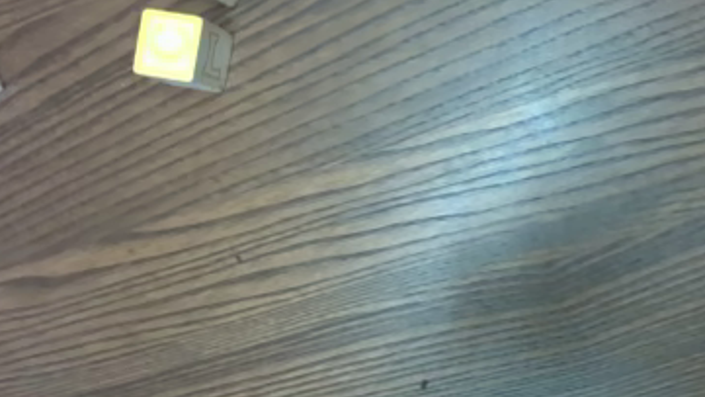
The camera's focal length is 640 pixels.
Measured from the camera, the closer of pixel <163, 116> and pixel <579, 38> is pixel <579, 38>.
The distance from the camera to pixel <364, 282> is 30.7 cm.
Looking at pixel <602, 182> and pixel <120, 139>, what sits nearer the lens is pixel <602, 182>.
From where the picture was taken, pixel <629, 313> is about 27.1 cm away.
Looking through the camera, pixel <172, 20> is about 30.1 cm away.
